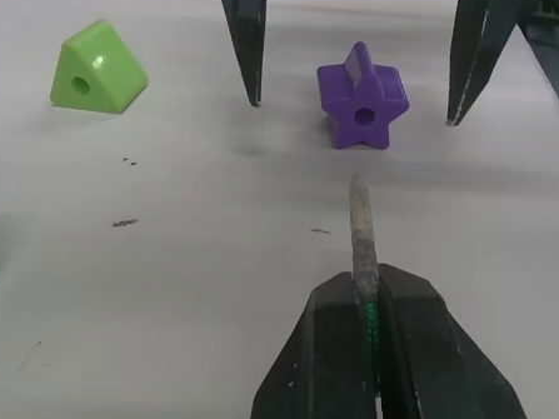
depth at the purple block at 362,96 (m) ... 0.179
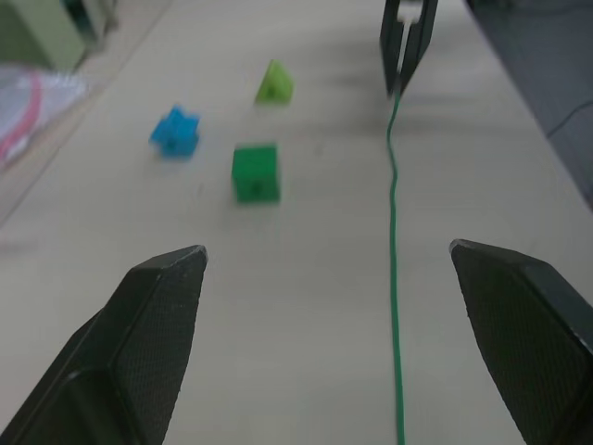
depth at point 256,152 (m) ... 0.245
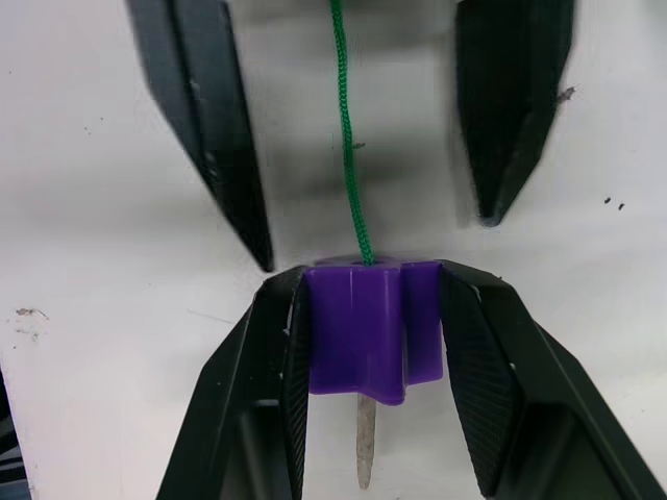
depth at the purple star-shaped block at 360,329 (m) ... 0.087
